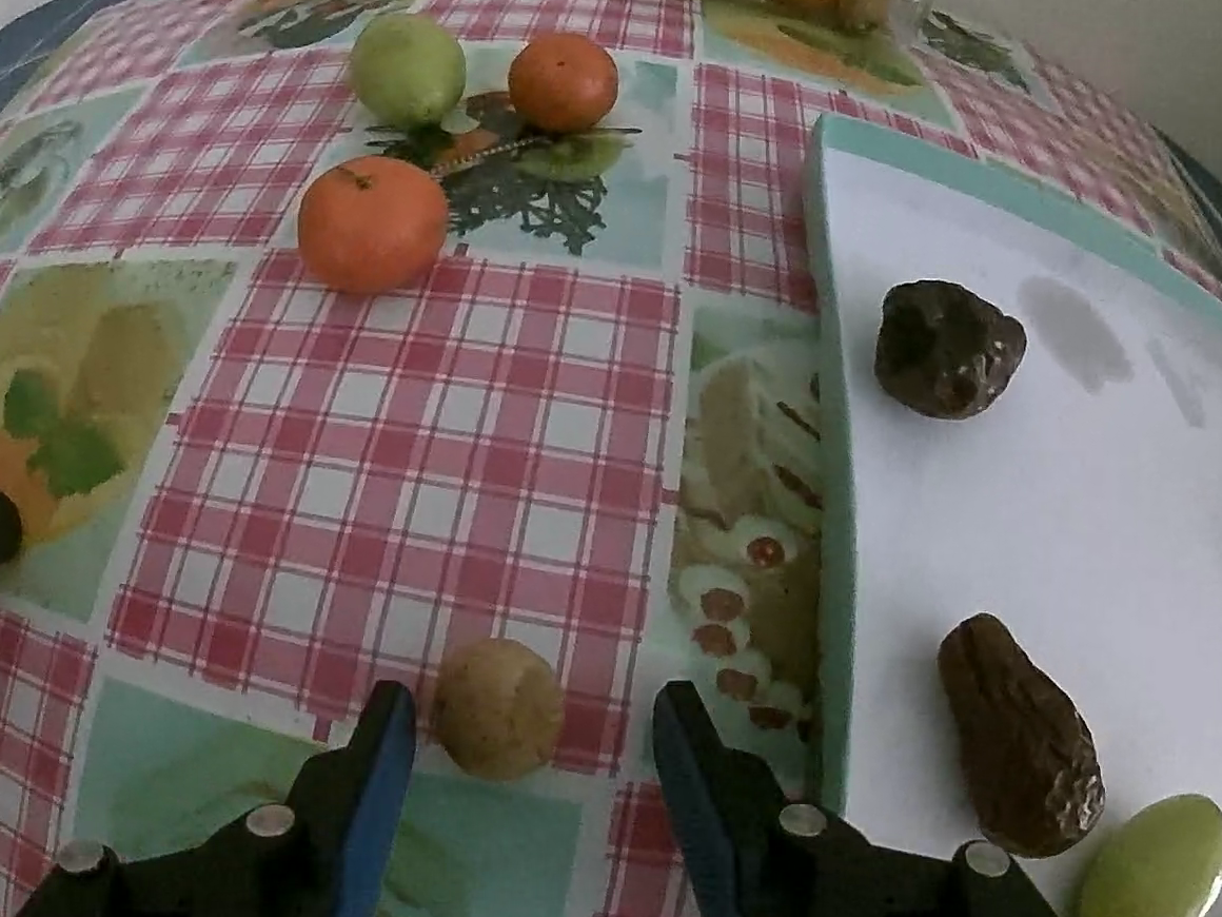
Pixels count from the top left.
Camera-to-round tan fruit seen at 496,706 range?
around 104 mm

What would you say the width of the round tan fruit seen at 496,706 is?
around 23 mm

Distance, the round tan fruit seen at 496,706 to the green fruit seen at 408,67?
around 190 mm

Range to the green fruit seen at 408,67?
around 165 mm

